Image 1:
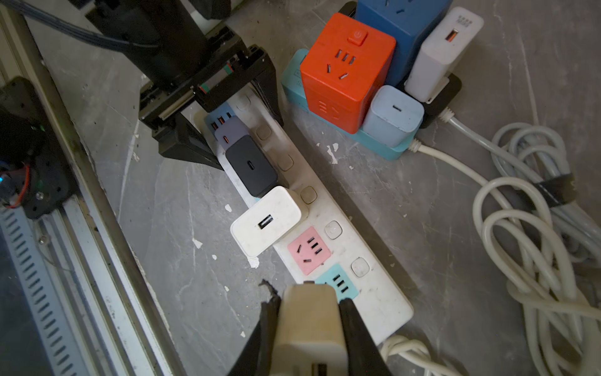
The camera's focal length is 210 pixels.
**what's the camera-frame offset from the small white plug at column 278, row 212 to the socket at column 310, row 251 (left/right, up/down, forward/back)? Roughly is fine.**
Right 3 cm, then down 4 cm, then forward 5 cm

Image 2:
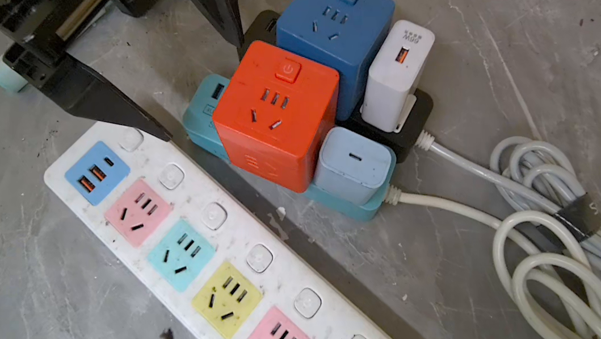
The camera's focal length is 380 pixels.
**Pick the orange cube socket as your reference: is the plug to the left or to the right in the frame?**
Right

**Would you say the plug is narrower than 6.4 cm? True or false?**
True

